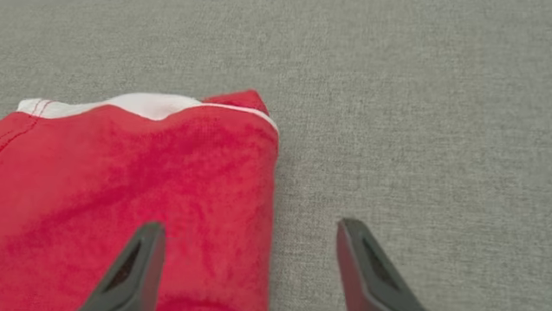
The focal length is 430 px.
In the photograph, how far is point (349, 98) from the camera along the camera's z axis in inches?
8.70

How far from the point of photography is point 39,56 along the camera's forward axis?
291mm

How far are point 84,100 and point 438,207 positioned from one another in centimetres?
20.1

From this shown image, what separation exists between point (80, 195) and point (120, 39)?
162 mm

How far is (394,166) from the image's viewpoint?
192 millimetres

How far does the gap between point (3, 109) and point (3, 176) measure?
0.110 metres

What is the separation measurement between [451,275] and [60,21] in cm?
31.6

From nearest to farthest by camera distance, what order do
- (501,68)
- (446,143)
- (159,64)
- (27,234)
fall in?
1. (27,234)
2. (446,143)
3. (501,68)
4. (159,64)

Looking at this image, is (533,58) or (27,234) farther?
(533,58)

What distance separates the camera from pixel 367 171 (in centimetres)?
19.3

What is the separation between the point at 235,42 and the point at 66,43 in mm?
125

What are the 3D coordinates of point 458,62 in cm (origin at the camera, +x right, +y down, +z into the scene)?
(9.2, -4.7, 22.8)

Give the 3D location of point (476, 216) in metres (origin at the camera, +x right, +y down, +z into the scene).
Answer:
(0.079, 0.024, 0.174)

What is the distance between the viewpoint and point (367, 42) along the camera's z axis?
24.8cm

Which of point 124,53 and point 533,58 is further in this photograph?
point 124,53

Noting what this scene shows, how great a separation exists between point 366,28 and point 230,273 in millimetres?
174

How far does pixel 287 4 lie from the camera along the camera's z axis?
0.287 m

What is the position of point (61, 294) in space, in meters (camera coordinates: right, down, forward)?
(-0.078, 0.050, 0.145)

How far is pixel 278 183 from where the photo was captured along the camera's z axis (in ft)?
0.641

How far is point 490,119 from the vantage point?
0.202m

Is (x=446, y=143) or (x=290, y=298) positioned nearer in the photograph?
(x=290, y=298)

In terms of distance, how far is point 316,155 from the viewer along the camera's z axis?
201 millimetres

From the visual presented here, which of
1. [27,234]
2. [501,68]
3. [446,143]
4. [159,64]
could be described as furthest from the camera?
[159,64]
